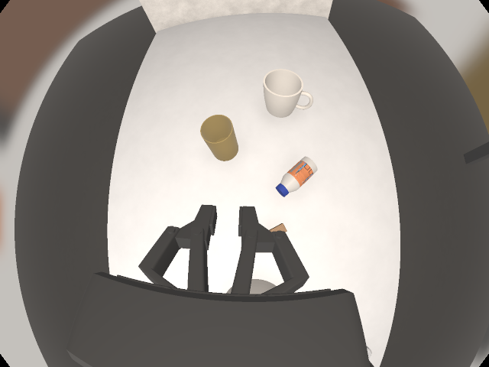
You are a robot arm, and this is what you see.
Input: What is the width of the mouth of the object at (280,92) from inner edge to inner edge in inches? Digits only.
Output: 3
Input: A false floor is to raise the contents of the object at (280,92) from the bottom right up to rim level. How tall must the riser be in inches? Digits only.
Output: 4
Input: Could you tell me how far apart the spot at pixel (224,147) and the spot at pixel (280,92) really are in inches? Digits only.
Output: 10
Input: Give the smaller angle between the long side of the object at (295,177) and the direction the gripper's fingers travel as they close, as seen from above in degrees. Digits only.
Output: 42
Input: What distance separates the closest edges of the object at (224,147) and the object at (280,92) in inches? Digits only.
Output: 4
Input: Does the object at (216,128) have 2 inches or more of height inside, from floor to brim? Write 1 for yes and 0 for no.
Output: 1
